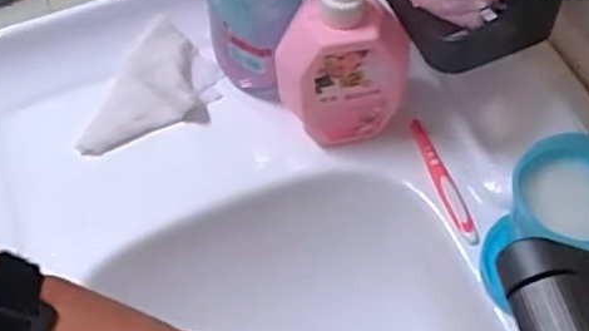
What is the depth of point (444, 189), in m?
0.571
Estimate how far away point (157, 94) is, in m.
0.605
